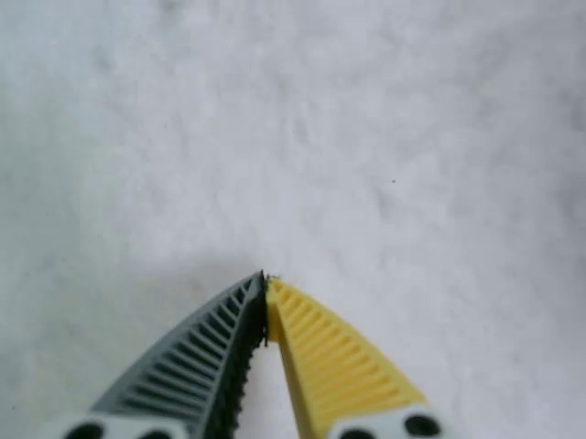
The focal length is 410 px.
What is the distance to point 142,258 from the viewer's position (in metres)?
0.148

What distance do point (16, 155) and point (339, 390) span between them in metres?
0.147

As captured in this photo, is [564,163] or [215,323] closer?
[215,323]

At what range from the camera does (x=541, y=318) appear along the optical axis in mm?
136

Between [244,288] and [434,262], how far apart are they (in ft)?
0.216

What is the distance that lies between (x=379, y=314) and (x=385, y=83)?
0.082 metres

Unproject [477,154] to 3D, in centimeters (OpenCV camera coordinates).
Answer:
(6.4, -2.3, 14.5)

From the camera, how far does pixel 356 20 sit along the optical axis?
155 mm

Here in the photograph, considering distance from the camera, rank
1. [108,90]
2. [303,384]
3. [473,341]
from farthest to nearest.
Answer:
[108,90], [473,341], [303,384]

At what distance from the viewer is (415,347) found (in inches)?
5.43

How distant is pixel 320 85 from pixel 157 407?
0.387 feet

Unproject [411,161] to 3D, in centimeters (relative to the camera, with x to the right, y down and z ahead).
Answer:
(4.2, -2.1, 14.7)

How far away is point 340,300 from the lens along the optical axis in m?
0.142

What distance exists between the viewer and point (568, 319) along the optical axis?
0.135 m

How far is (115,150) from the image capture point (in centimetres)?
15.4

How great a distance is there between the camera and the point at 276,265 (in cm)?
14.5

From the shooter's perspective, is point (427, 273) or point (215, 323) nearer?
point (215, 323)

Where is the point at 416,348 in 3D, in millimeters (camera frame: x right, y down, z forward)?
(41, 43, 138)

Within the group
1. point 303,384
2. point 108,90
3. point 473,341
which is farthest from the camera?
point 108,90

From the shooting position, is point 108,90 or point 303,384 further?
point 108,90

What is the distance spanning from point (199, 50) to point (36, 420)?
0.474 ft

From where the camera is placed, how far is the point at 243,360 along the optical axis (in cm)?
10.1

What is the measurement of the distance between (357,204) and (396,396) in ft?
0.243
